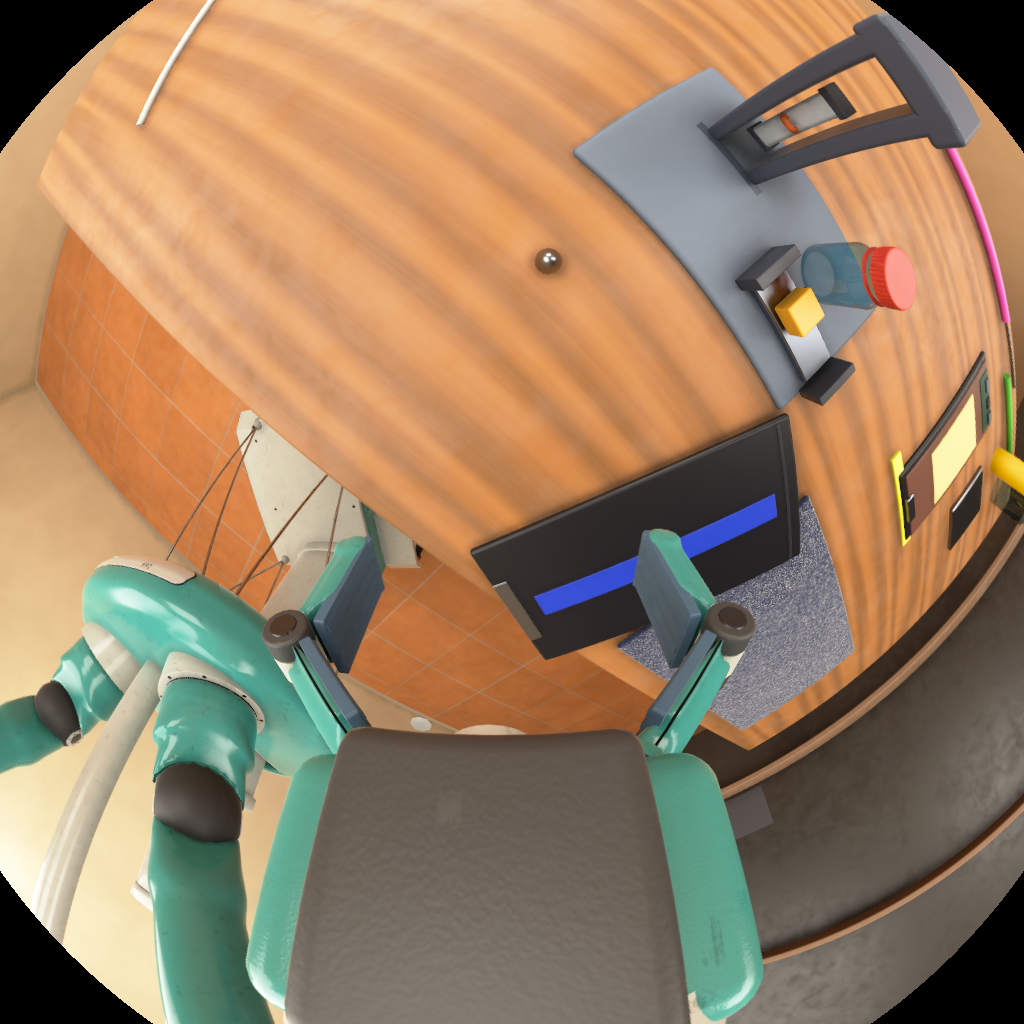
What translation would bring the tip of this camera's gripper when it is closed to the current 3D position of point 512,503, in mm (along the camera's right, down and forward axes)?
(2, -24, 167)

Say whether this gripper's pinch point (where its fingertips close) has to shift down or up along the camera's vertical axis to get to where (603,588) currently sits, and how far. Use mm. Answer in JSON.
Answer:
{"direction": "down", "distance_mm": 51}

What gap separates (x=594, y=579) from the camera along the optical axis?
32.4 cm

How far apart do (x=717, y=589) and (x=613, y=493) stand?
161 mm

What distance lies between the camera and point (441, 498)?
299mm

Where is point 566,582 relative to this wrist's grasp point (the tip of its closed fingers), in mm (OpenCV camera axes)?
(50, 45, 193)

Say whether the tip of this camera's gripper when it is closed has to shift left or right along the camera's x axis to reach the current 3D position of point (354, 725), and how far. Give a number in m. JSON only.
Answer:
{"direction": "left", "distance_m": 0.033}

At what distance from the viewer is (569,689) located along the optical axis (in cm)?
165.8

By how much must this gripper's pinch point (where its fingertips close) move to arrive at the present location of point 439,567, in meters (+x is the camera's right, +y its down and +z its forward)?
(-0.250, 0.175, 1.149)

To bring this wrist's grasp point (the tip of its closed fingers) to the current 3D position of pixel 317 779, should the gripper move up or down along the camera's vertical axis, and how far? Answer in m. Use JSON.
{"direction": "down", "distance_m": 0.023}

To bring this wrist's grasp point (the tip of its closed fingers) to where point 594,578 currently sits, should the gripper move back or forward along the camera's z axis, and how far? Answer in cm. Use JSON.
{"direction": "forward", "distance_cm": 18.8}

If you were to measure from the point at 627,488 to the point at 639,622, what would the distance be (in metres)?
0.150

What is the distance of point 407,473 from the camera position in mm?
288

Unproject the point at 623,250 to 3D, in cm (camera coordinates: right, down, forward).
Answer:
(7.6, -17.8, 20.6)

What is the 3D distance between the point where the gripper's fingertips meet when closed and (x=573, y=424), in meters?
0.165

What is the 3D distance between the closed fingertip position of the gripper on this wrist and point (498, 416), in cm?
15.8

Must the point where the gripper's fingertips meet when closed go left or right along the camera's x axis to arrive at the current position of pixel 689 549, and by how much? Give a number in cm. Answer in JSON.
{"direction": "right", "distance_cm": 15.8}

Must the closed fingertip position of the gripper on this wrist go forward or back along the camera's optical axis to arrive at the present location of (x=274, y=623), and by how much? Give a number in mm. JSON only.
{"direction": "back", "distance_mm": 48}

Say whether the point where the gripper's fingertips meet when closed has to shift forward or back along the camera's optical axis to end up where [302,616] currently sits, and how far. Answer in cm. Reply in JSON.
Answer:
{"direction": "back", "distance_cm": 4.4}

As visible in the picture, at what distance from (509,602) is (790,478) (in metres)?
0.283
